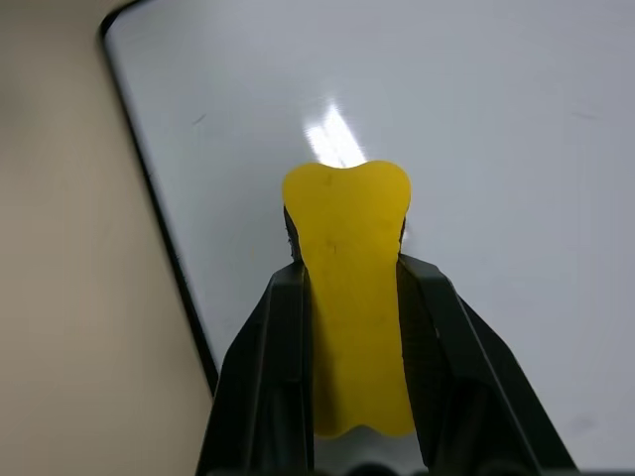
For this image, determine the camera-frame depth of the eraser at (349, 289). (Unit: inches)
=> 3.5
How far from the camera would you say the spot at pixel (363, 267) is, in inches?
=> 3.6
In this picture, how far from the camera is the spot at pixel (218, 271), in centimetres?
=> 13.7
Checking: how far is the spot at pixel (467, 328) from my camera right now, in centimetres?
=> 6.8
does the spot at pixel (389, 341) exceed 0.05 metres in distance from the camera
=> yes
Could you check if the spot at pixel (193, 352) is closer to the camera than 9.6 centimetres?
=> no
